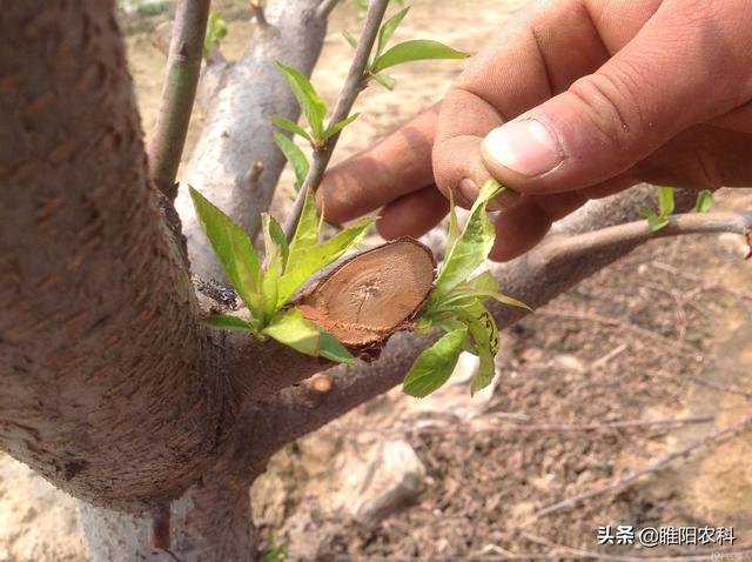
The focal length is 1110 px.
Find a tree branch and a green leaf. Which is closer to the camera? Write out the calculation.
Tree branch: at (407, 345), depth ≈ 36.3 cm
Green leaf: at (232, 252), depth ≈ 24.4 cm
Compare the depths: 24.4 < 36.3
Answer: green leaf
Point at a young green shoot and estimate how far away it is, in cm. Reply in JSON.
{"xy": [462, 303], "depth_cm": 26.3}
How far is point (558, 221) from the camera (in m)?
0.421
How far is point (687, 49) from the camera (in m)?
0.296
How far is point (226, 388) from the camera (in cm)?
28.7
